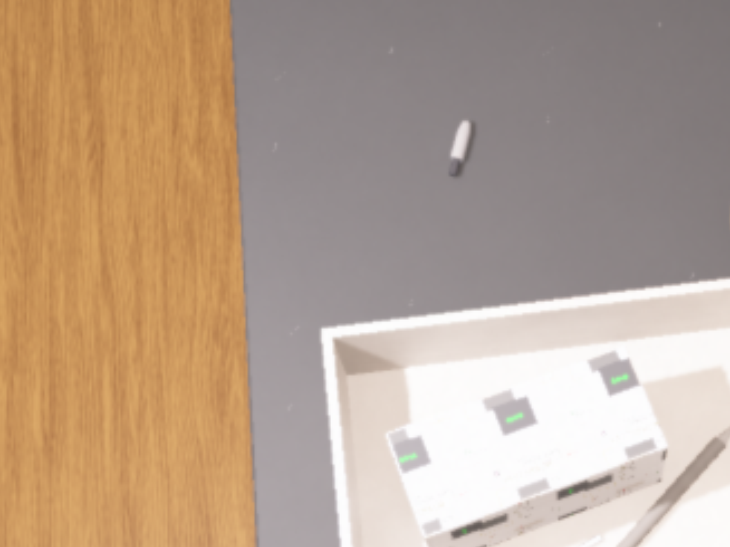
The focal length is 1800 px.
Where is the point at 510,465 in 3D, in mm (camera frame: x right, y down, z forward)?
(79, 104, 971)

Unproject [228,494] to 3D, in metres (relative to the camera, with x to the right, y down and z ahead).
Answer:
(-0.147, 0.239, 1.953)

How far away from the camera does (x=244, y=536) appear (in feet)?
6.346

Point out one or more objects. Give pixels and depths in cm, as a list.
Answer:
- pen [652, 516]: 102.2 cm
- box [530, 456]: 97.1 cm

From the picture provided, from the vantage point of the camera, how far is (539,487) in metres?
0.964

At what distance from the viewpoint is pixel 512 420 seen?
3.213 ft

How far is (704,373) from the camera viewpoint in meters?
1.059

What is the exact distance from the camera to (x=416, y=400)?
42.24 inches

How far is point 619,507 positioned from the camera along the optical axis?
1.036 meters

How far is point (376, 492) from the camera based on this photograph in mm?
1055

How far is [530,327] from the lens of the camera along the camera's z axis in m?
1.032
